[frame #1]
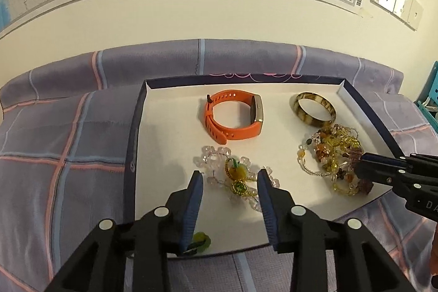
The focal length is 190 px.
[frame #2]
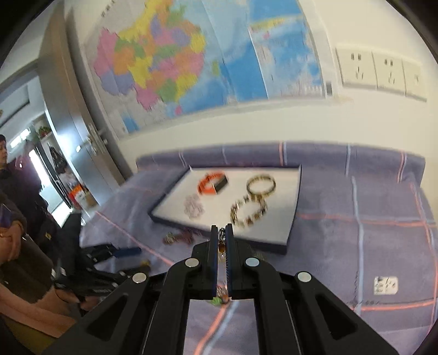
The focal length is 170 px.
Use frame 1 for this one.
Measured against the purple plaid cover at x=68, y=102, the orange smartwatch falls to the right in the image.
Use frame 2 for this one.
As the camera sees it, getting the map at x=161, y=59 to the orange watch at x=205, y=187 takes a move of 14 centimeters to the right, 38 centimeters down and 4 centimeters forward.
